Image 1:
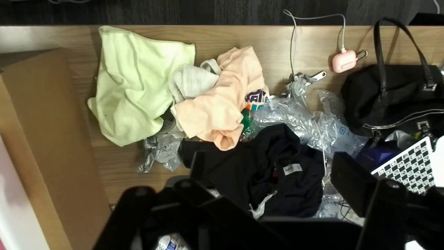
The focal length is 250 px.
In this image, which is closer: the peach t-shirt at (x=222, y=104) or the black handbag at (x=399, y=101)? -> peach t-shirt
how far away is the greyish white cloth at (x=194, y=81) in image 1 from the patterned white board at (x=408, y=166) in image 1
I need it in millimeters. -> 681
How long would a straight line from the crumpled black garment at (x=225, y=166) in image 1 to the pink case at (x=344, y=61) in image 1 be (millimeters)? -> 440
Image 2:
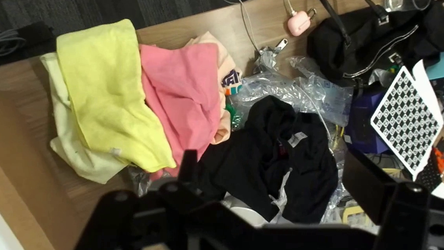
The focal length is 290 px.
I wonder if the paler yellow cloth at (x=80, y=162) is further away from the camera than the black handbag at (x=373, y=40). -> no
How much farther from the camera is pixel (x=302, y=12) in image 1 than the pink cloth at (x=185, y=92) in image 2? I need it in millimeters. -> 824
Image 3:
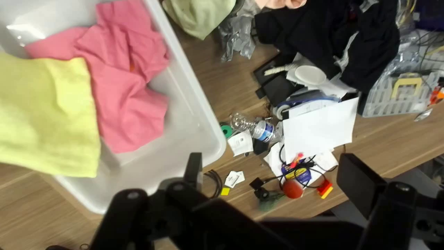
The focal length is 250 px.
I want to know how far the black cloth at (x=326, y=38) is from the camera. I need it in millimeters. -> 666
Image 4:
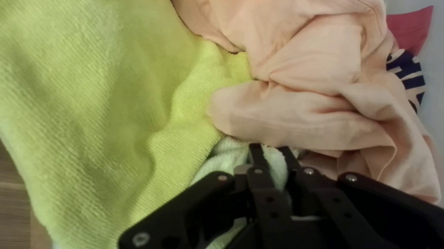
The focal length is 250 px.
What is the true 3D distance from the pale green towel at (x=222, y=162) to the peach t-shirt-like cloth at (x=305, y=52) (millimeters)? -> 93
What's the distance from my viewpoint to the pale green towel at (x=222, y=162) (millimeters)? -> 160
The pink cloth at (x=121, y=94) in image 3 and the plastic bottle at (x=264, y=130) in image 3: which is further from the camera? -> plastic bottle
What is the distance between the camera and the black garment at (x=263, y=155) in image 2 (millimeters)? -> 641
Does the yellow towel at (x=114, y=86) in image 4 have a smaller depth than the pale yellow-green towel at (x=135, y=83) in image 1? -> yes
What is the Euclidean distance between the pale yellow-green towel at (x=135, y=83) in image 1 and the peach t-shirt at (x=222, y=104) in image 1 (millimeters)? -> 212
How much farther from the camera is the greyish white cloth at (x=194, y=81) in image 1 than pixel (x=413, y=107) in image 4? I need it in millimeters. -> 424
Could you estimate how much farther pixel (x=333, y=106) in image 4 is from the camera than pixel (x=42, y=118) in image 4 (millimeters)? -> 34
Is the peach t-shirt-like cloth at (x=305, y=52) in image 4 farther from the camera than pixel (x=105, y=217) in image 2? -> yes
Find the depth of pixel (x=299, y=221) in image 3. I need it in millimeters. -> 97
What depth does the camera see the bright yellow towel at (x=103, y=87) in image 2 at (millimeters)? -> 579
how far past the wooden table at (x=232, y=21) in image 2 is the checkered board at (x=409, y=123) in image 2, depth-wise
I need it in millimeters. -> 147
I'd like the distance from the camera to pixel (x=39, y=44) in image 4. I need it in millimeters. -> 119
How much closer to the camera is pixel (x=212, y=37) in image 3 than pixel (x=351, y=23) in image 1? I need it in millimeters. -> 768
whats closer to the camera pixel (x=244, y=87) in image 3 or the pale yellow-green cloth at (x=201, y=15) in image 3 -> pale yellow-green cloth at (x=201, y=15) in image 3
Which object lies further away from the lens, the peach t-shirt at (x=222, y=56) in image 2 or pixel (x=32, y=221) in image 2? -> peach t-shirt at (x=222, y=56) in image 2
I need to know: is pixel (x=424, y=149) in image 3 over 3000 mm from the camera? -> no
